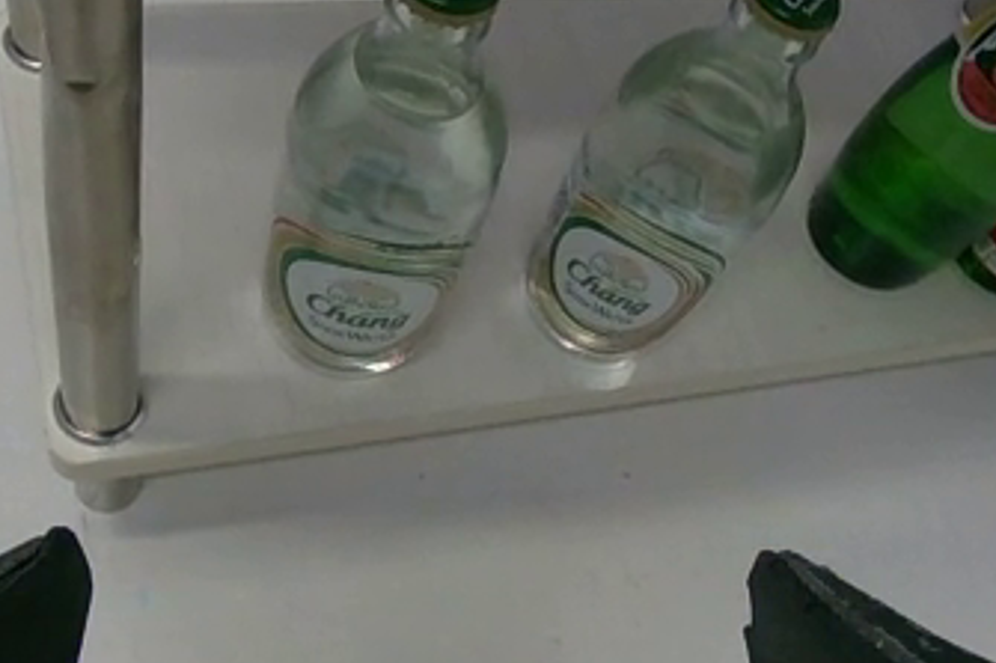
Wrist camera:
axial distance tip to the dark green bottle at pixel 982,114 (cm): 27.0
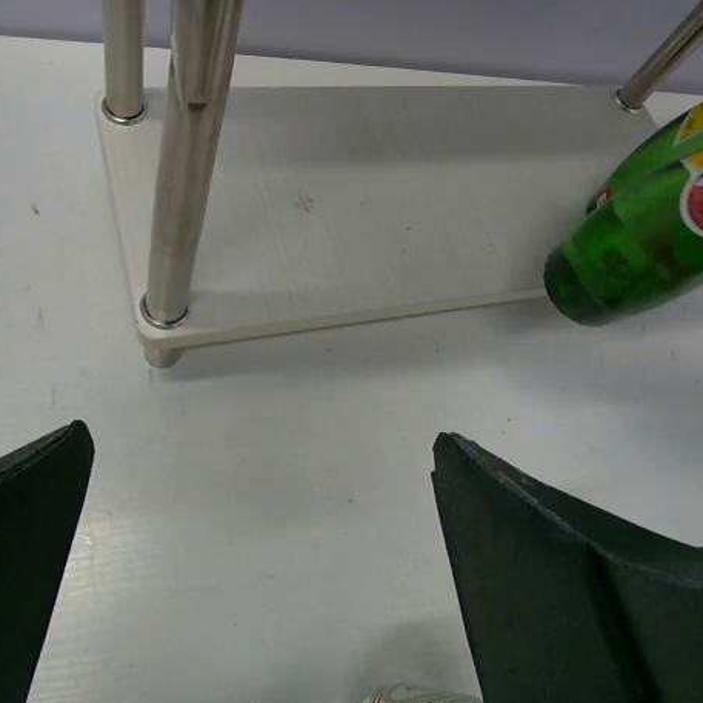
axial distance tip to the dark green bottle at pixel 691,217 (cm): 18.1
